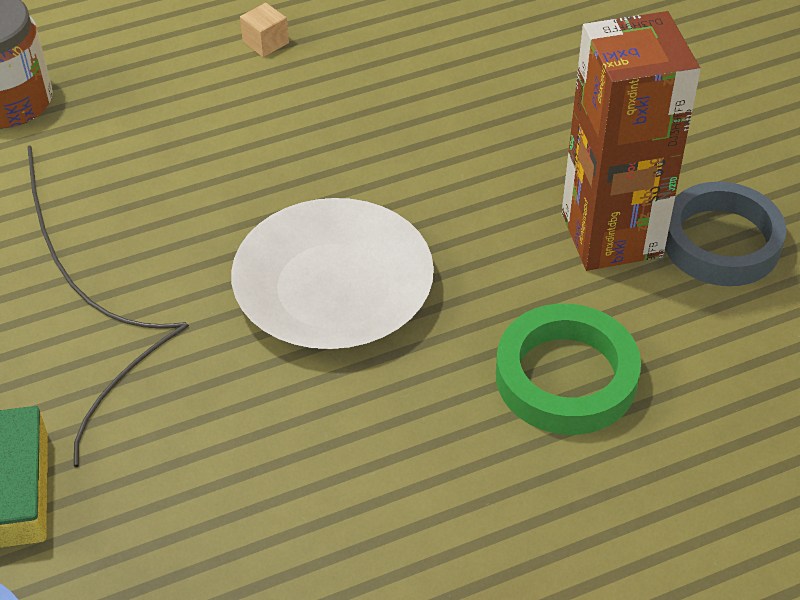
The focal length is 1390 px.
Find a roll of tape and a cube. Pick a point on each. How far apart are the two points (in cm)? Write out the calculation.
Roll of tape: pixel (565, 408), depth ~ 104.2 cm
Cube: pixel (264, 29), depth ~ 132.6 cm
Difference across the image ~ 42.2 cm
Depth difference = 132.6 - 104.2 = 28.4 cm
Straight-line distance = sqrt(difference across the image**2 + depth difference**2) = sqrt(42.2**2 + 28.4**2) = 50.9 cm
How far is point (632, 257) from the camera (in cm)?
116.3
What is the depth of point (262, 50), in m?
1.341
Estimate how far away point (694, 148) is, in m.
1.259
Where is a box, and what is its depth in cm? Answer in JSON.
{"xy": [627, 137], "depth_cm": 105.4}
